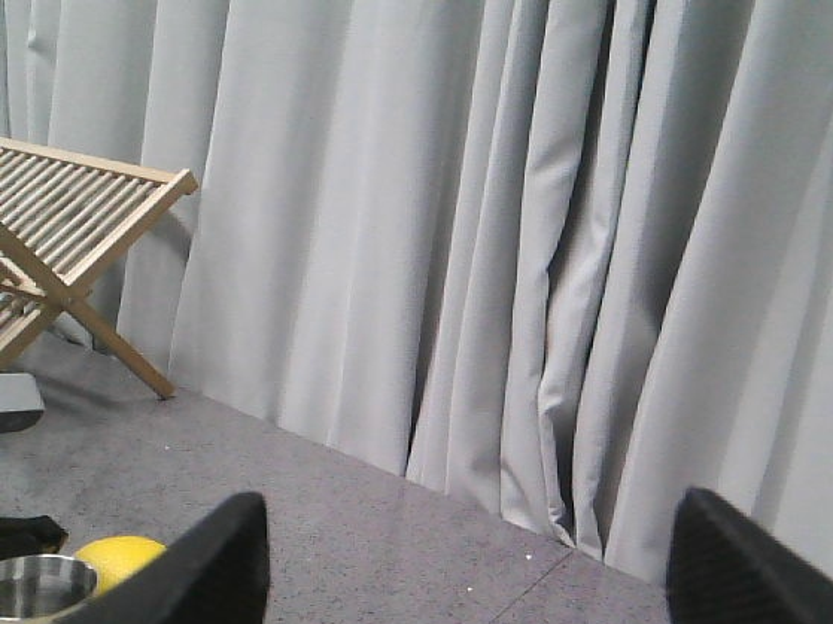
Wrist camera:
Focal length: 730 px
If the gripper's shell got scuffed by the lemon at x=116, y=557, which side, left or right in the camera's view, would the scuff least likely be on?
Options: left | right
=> right
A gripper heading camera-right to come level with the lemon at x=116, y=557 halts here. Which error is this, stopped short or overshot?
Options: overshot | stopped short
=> overshot
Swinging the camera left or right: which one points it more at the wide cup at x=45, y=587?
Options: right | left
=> left
